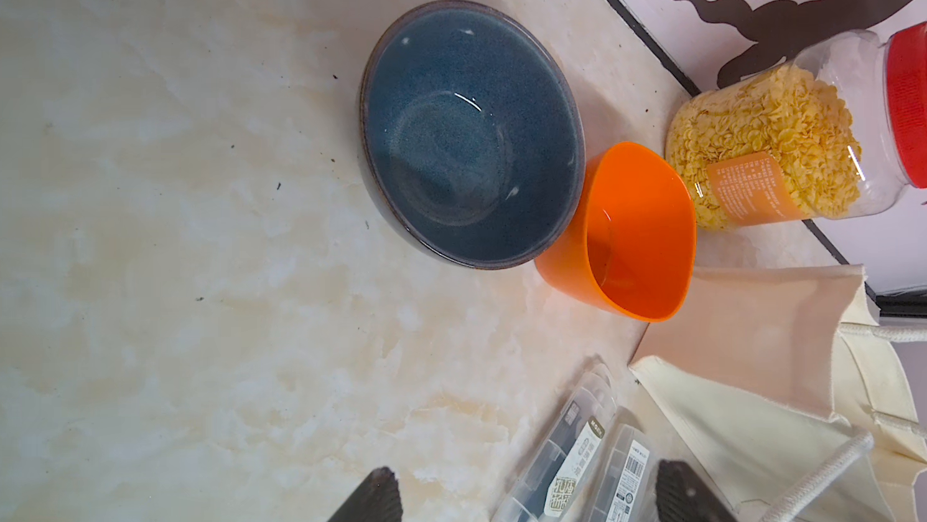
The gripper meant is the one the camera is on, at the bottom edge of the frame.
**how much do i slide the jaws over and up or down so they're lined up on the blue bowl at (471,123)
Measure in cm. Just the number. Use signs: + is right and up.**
(-3.6, 3.6)

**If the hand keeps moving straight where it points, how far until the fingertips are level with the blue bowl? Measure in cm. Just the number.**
23.4

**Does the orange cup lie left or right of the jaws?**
right

